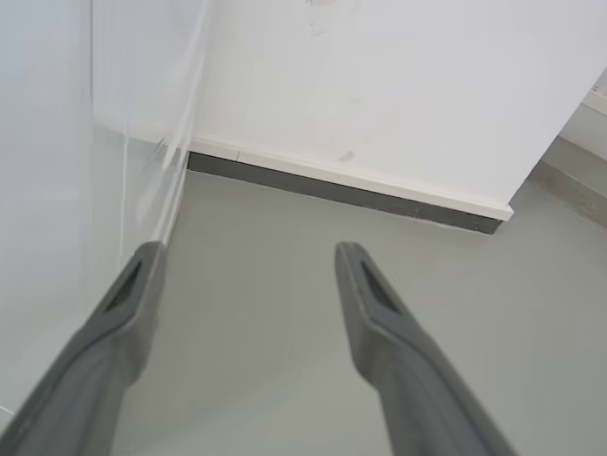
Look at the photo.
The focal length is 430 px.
How far does the camera sit from the white wall @ (x=401, y=52)?
Answer:
75.1 cm
How far does the camera sit from point (x=463, y=420)?
Answer:
6.9 cm
How far does the camera sit from point (x=498, y=126)?
Answer:
83.7 cm
